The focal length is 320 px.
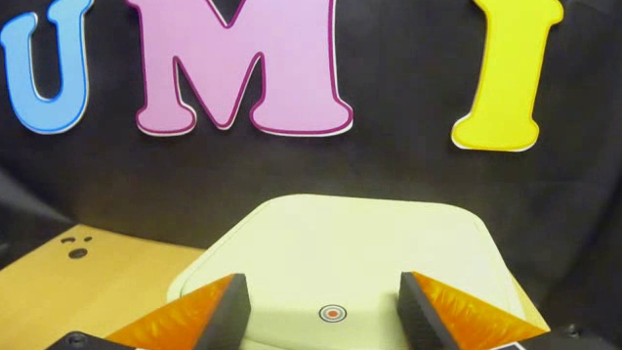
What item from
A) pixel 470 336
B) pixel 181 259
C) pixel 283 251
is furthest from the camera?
pixel 181 259

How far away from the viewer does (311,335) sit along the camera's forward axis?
13.3 cm

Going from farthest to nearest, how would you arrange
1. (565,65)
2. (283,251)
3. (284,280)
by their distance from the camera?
(565,65) → (283,251) → (284,280)

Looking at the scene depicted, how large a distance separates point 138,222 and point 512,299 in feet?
2.364

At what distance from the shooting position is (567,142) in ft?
1.325

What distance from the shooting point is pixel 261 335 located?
0.133 m

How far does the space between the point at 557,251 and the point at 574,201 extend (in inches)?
5.92

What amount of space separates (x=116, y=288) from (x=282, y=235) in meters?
0.503

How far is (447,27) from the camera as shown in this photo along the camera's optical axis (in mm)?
350

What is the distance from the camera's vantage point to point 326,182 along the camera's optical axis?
19.57 inches

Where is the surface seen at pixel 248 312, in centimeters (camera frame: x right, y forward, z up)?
(-3.2, 14.5, -8.1)

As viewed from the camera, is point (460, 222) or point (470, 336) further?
point (460, 222)

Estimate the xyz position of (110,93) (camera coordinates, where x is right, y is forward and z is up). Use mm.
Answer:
(-352, 446, 154)

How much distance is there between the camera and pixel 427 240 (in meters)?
0.223

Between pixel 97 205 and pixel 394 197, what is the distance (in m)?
0.659

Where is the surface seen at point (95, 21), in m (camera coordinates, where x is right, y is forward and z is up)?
(-0.378, 0.378, 0.288)

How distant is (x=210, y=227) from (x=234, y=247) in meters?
0.416

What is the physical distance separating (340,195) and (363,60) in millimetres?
243

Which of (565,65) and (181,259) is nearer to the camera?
(565,65)

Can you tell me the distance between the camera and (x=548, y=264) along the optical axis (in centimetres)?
53.9

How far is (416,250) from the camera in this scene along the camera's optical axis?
210 millimetres

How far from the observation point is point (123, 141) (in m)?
0.499

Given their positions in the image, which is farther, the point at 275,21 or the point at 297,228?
the point at 275,21
